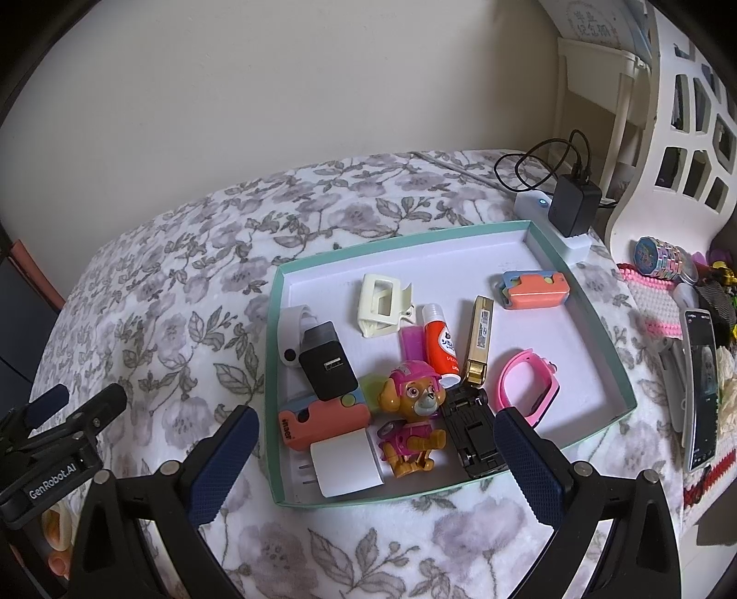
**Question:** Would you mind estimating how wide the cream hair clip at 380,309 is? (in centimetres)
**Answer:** 4.7

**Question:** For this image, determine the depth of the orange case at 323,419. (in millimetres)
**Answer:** 200

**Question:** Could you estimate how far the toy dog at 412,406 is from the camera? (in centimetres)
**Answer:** 17.3

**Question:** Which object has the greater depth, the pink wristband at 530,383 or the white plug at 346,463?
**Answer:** pink wristband

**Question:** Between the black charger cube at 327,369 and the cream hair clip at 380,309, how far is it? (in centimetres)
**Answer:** 7.5

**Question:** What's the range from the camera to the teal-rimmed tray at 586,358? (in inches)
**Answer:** 8.2

